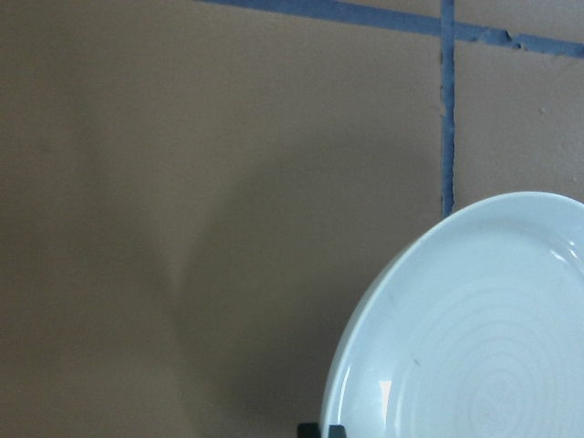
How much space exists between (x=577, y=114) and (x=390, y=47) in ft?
0.52

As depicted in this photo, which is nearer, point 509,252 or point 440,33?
point 509,252

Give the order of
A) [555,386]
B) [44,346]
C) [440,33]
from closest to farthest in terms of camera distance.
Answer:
[44,346] < [555,386] < [440,33]

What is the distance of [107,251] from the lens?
0.580 feet

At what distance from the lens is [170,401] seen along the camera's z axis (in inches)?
7.52

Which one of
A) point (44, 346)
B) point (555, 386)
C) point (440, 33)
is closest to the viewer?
point (44, 346)

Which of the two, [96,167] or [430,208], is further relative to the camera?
[430,208]

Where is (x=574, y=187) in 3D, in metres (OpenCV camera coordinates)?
(0.196, -0.023, 0.293)

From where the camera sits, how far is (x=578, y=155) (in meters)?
0.29

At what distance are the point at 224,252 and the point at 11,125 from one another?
9.8 centimetres

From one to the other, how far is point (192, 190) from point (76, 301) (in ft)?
0.22

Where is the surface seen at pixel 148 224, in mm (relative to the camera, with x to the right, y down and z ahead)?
(-62, 1, 183)

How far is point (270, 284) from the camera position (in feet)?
0.68

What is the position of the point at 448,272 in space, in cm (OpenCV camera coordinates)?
(6.6, 2.2, 17.9)

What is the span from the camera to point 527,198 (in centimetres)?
17.7

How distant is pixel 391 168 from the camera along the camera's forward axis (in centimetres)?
23.0

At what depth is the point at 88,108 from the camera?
171 millimetres

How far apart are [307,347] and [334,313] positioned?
0.02m

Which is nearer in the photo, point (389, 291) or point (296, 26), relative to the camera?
point (389, 291)

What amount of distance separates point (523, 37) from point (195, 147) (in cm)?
21.8

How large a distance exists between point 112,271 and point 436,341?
140 mm

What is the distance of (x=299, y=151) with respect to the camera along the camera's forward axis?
20.9 centimetres

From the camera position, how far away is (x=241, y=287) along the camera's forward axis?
0.660ft
